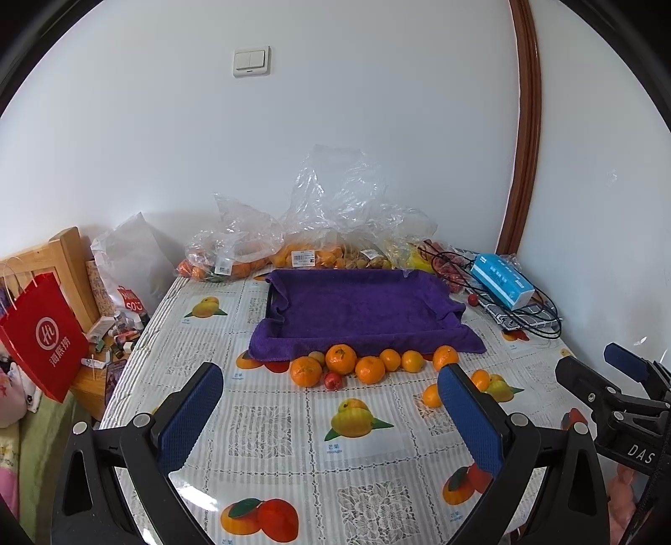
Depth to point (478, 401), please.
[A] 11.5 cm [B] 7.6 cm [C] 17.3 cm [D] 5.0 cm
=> [B] 7.6 cm
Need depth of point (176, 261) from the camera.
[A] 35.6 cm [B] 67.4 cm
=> [B] 67.4 cm
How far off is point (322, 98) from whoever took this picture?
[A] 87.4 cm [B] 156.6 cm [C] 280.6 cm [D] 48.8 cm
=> [D] 48.8 cm
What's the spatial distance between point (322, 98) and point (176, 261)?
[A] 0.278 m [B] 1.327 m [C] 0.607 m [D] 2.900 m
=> [C] 0.607 m
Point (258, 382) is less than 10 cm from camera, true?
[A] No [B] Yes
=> [A] No
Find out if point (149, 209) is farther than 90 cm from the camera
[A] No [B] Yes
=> [A] No
